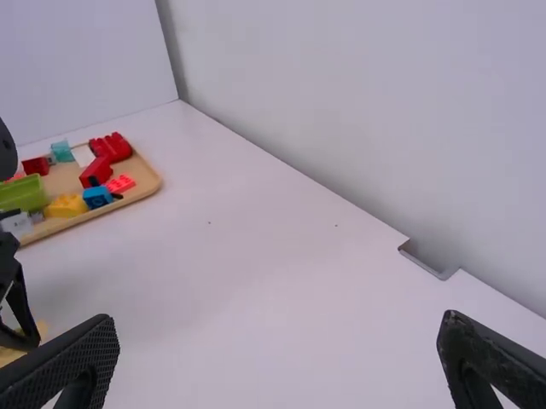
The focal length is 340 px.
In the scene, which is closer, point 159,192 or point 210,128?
point 159,192

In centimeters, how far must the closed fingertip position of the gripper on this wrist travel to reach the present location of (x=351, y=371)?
23.5

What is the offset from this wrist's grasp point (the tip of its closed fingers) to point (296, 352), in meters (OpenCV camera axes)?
(0.020, 0.099, 0.214)

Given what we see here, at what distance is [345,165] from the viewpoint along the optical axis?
1.643 feet

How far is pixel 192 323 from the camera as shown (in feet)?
1.121

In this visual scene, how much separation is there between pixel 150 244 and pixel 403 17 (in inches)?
15.68

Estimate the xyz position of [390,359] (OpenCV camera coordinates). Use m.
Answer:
(0.104, 0.136, 0.299)

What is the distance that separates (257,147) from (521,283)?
45.9 cm

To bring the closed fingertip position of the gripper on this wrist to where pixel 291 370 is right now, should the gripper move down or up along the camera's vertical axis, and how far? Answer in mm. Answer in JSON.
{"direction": "down", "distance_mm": 109}

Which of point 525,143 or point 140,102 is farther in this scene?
point 140,102

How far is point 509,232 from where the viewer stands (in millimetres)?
339

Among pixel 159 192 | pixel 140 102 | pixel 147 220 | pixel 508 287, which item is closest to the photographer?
pixel 508 287

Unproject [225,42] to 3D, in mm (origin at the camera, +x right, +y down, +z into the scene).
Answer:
(-93, -320, 641)

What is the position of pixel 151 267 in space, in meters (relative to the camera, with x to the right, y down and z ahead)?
(-0.150, 0.072, 0.409)

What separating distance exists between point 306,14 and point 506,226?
358mm

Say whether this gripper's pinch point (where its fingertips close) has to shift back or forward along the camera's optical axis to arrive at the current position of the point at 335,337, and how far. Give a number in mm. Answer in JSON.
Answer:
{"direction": "forward", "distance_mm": 224}

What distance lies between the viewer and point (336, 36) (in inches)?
16.67

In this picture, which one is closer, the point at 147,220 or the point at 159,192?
the point at 147,220

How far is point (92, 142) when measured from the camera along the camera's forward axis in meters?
0.636

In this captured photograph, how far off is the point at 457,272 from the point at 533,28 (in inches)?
9.48

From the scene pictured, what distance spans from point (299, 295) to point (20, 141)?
711 millimetres

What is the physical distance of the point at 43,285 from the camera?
0.396 m

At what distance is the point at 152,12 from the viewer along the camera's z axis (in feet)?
2.498

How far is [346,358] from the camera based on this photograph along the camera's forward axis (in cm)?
30.2

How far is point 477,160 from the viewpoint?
338 millimetres

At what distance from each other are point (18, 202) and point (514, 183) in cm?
61.1

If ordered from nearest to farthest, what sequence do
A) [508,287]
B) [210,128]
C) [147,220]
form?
[508,287], [147,220], [210,128]
